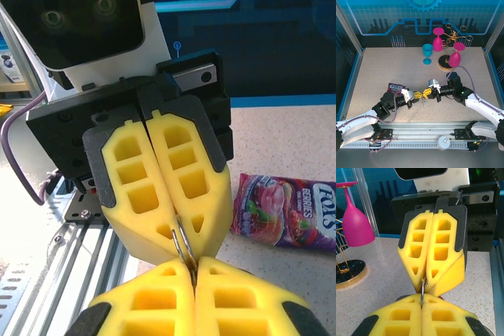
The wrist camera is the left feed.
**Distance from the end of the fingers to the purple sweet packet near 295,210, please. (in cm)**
Approximately 30.7 cm

